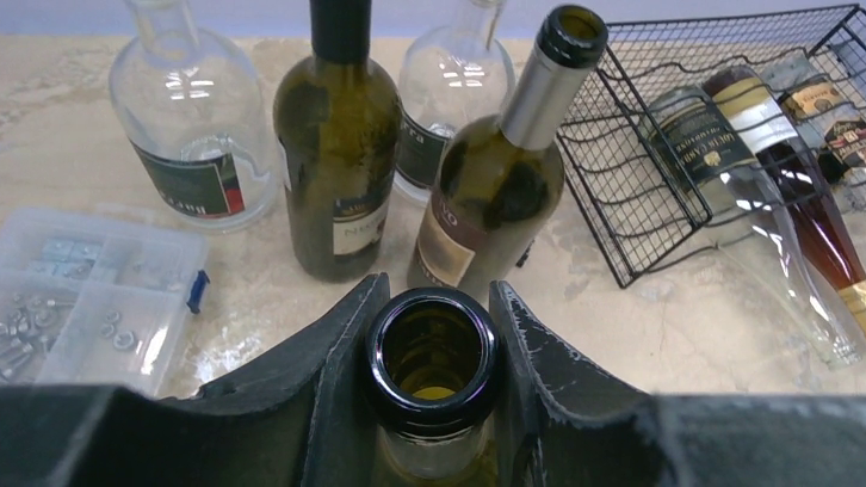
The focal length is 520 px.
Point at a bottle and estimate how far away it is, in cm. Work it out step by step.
Location: (183, 86)
Endpoints: (115, 109), (238, 48)
Size in the image = sqrt((238 - 115)^2 + (109 - 48)^2) = 137 px
Actual size ≈ 8.5 cm
Distance from the camera = focal length * actual size / size in the image = 520 * 8.5 / 137 = 32.3 cm
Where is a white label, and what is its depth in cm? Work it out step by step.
Location: (773, 131)
Endpoints: (753, 106), (772, 145)
Size in the image = sqrt((772 - 753)^2 + (145 - 106)^2) = 43 px
Actual size ≈ 4.7 cm
Distance from the camera = focal length * actual size / size in the image = 520 * 4.7 / 43 = 56.8 cm
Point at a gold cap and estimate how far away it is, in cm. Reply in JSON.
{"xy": [861, 299], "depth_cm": 49.8}
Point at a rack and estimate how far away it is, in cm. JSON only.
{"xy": [643, 213], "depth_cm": 54.7}
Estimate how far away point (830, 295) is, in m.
0.551
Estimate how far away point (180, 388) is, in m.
0.370
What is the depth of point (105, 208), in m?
0.424
